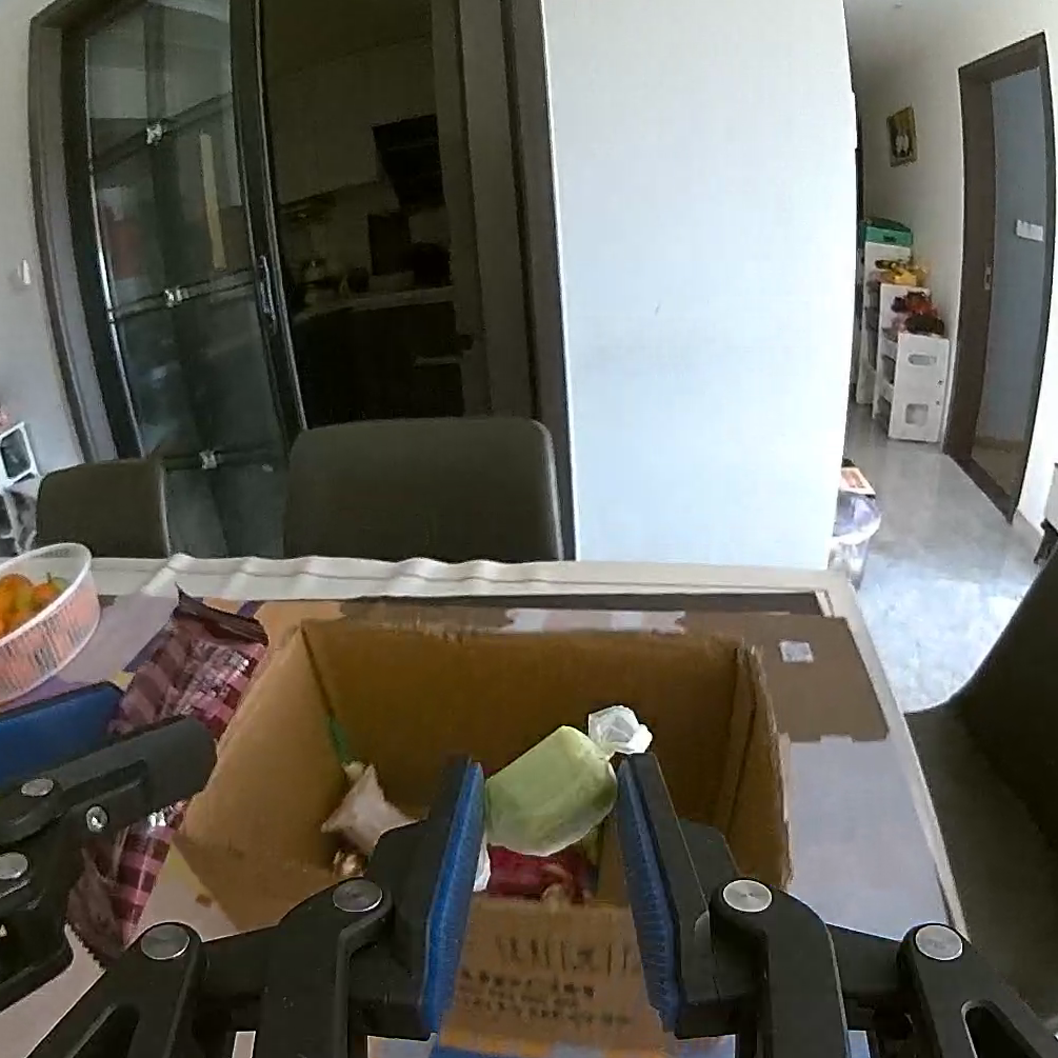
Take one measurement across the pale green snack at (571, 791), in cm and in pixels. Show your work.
Real size: about 1.9 cm
Opposite edges: (537, 744), (595, 824)
Apparent size = sqrt((595 - 537)^2 + (824 - 744)^2) = 99 px
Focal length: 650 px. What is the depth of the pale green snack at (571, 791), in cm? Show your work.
Depth = focal length * real size / apparent size = 650 * 1.9 / 99 = 12.5 cm
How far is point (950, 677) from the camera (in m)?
1.530
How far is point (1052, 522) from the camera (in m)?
1.816
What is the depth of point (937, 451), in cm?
300.0
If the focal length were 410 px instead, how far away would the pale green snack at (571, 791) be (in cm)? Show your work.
Depth = focal length * real size / apparent size = 410 * 1.9 / 99 = 7.9 cm
